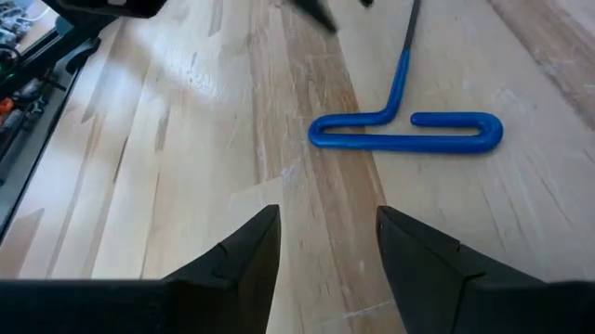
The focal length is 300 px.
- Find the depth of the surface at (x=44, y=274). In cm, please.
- 20.7 cm.
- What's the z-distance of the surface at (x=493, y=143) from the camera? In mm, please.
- I'd estimate 106 mm.
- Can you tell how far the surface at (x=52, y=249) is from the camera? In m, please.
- Around 0.217 m.
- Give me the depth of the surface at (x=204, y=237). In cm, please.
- Maybe 15.3 cm.
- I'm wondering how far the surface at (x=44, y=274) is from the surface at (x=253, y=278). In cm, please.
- Somewhere around 22.3 cm.
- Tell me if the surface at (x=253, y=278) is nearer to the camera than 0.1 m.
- yes
